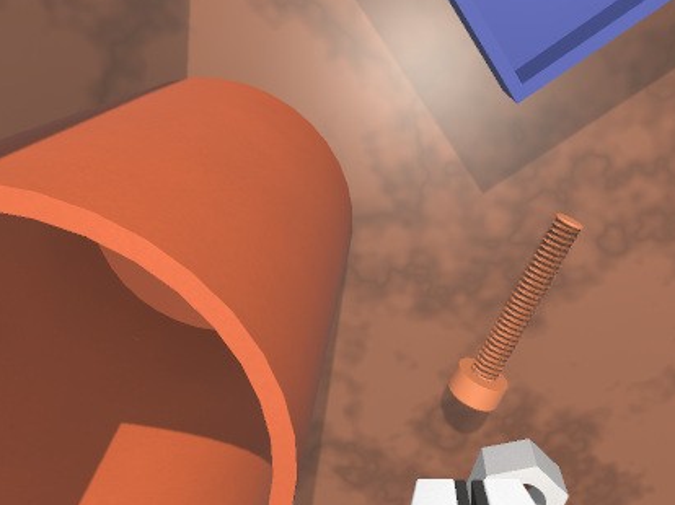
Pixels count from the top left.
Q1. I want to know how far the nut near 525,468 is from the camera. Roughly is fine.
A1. 182 mm

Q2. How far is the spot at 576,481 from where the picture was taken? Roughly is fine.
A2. 199 mm

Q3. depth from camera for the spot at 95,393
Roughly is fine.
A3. 148 mm

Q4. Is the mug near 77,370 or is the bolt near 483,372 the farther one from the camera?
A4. the bolt

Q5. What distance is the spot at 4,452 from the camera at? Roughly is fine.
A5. 123 mm

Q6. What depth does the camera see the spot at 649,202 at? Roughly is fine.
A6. 167 mm

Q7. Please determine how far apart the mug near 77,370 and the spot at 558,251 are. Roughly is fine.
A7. 115 mm

